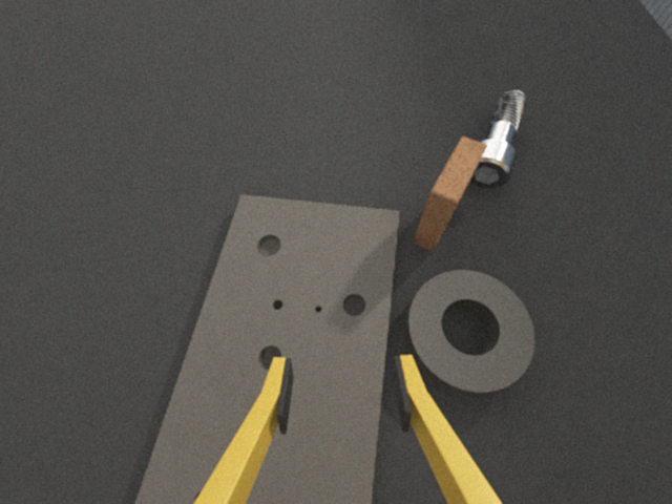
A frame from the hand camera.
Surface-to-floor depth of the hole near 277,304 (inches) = 0.3 in
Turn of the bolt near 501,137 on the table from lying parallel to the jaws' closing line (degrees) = 63°
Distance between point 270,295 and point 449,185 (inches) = 4.9 in
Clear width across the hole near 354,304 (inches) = 0.6 in
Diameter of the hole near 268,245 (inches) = 0.6 in
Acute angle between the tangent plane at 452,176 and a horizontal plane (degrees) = 0°
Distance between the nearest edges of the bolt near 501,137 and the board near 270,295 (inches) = 2.3 in
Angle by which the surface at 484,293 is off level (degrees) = 0°
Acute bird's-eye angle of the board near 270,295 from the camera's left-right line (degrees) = 81°
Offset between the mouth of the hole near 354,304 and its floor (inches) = 0.4 in
